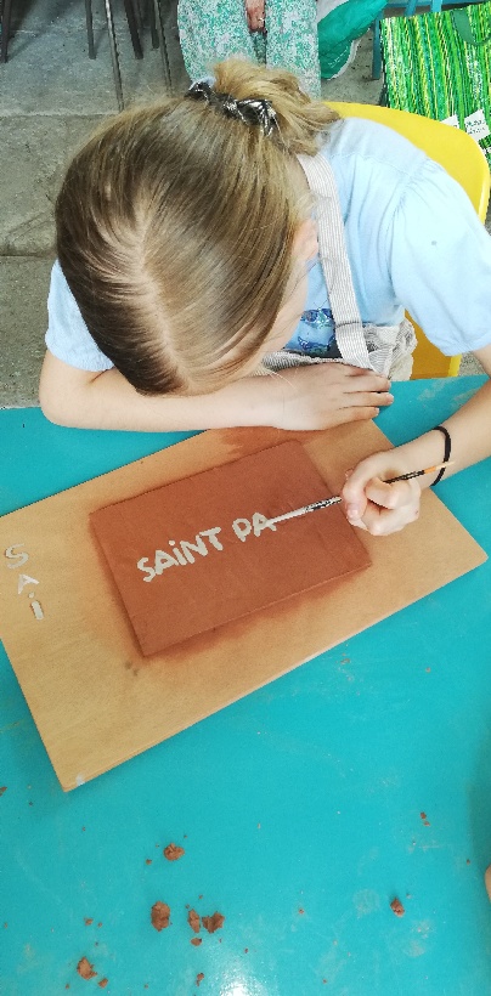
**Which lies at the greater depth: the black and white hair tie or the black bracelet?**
the black bracelet

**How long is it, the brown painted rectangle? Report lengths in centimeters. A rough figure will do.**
17 cm

